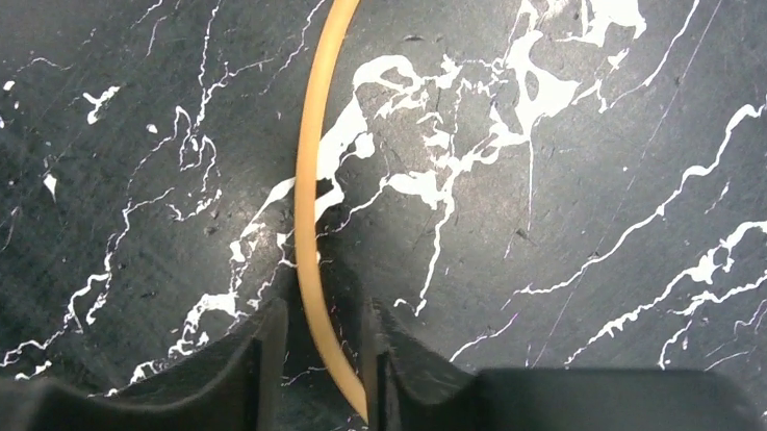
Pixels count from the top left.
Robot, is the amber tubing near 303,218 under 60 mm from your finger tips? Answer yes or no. Yes.
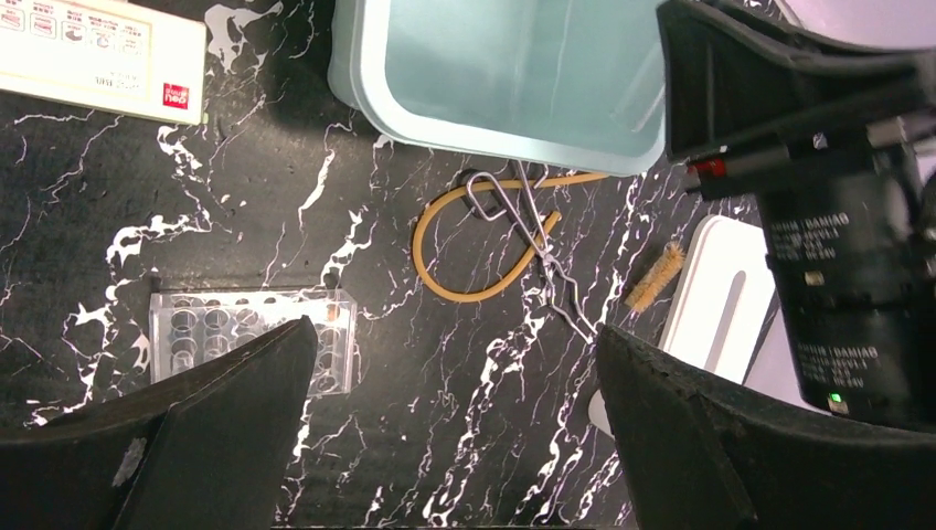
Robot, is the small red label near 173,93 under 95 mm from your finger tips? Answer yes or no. No.
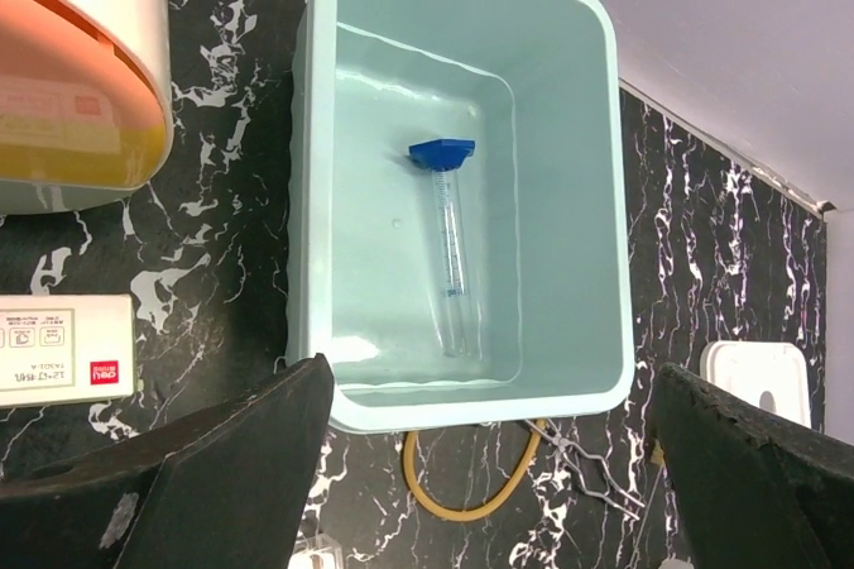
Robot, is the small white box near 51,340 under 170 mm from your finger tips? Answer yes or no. No.
